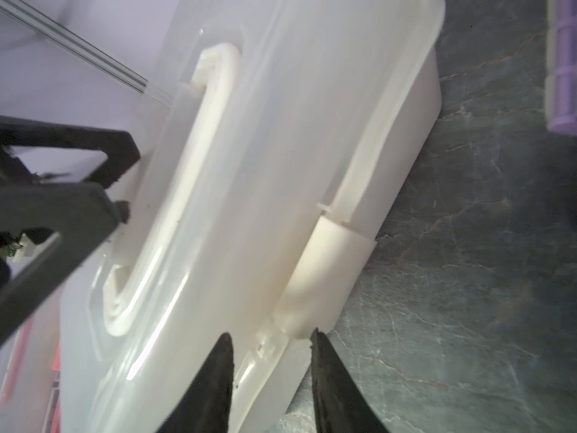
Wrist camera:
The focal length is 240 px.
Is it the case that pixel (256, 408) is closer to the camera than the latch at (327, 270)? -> No
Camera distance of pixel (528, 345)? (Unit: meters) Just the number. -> 0.119
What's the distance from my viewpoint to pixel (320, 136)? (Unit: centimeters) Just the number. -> 9.0
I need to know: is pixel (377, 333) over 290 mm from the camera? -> No
